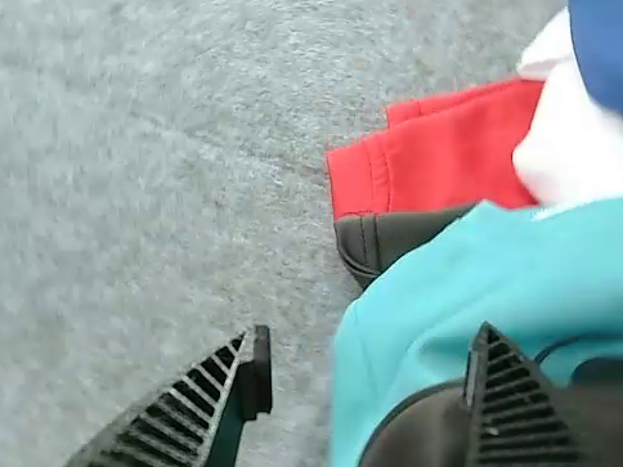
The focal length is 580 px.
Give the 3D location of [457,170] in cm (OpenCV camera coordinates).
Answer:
(7.3, -3.1, 29.4)

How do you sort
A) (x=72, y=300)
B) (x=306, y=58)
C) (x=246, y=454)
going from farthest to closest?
(x=306, y=58) → (x=72, y=300) → (x=246, y=454)

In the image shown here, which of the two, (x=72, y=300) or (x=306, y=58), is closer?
(x=72, y=300)

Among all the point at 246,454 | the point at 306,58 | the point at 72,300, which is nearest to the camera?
the point at 246,454

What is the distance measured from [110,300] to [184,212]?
0.188ft

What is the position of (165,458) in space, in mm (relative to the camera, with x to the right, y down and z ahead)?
(-23, 35, 91)

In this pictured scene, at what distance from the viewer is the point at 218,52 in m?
0.34

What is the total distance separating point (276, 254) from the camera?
289 mm

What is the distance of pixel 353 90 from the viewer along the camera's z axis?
32.0 centimetres

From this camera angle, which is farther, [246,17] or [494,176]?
[246,17]

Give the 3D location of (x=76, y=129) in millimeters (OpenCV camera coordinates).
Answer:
(-131, -58, 327)

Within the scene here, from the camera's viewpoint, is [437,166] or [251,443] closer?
[251,443]

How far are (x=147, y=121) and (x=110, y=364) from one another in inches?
5.27

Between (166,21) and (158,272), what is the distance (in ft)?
0.52

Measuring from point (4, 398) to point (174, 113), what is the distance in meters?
0.17

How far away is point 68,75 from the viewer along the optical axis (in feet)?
1.12

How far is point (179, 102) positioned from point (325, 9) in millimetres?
100

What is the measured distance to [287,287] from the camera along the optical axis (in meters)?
0.28

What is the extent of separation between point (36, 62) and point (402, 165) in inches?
8.85

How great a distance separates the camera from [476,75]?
316 mm

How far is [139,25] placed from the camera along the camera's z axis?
35.0 centimetres

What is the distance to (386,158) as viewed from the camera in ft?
0.96

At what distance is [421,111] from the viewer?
308 millimetres
